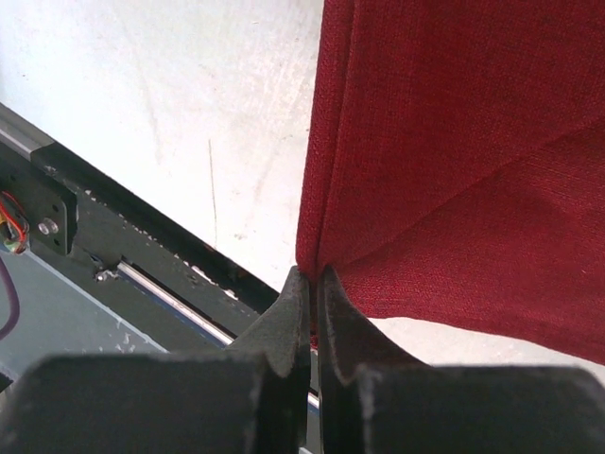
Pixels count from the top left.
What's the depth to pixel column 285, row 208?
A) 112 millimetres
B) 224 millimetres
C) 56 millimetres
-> B
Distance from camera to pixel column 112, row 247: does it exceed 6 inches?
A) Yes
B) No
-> A
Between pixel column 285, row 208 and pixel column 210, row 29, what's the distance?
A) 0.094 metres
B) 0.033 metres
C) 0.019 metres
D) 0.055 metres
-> A
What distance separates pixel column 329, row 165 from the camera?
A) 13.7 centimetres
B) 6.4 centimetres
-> A
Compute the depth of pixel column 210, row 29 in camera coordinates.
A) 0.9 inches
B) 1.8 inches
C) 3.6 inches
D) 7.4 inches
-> D
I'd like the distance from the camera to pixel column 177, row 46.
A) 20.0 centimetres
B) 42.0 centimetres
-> A
